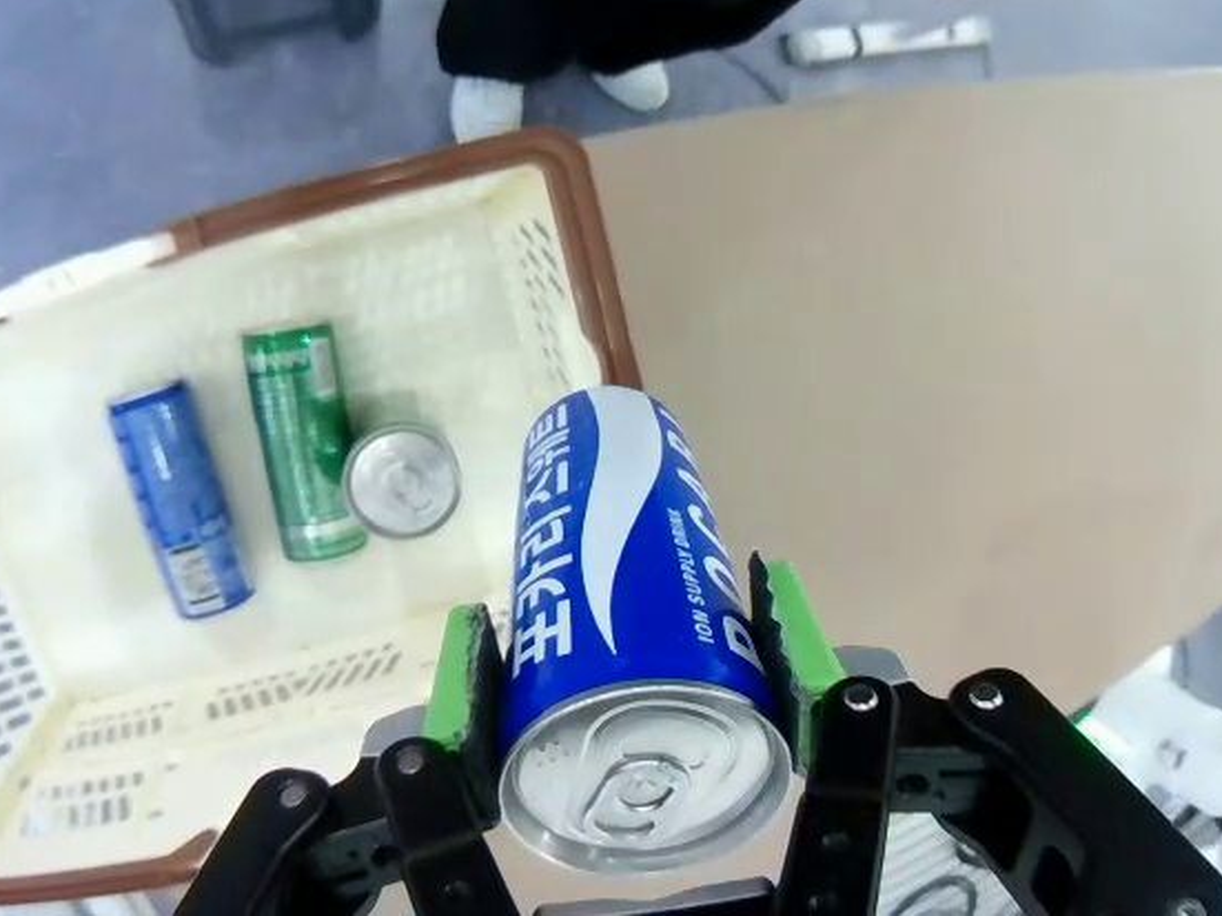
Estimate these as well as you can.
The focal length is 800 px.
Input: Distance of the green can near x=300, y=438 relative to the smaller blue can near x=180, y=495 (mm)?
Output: They're about 76 millimetres apart.
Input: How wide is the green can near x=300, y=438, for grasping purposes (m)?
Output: The green can near x=300, y=438: about 0.049 metres.
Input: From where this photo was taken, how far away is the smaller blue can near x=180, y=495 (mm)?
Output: It's roughly 395 millimetres from the lens.
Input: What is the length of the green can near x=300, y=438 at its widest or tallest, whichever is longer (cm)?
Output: About 12.6 centimetres, I think.
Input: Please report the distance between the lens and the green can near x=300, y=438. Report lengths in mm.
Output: The depth is 409 millimetres.
